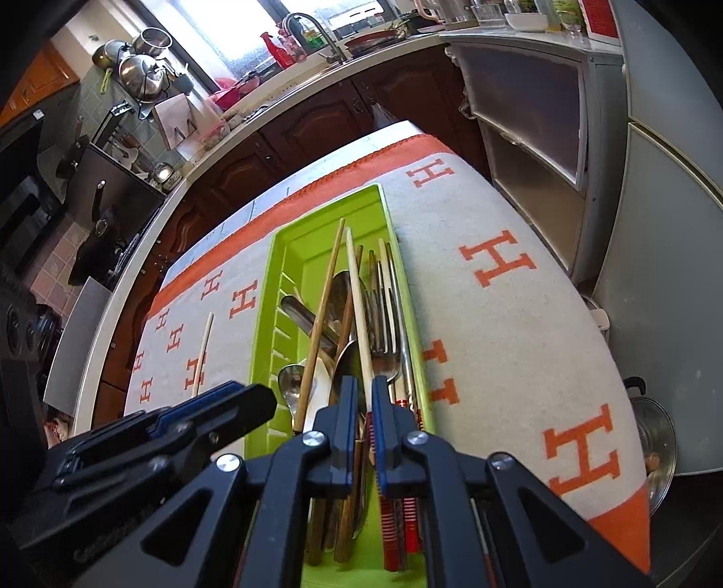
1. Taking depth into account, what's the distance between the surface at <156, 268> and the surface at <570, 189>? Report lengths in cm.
Estimated: 112.8 cm.
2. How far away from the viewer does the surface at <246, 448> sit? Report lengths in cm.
About 14.7 cm.
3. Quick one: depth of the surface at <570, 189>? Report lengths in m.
Its depth is about 0.471 m.
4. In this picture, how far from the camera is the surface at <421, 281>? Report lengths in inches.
8.4 in.
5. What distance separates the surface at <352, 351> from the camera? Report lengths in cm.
The depth is 17.3 cm.
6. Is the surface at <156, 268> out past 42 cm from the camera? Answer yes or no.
Yes
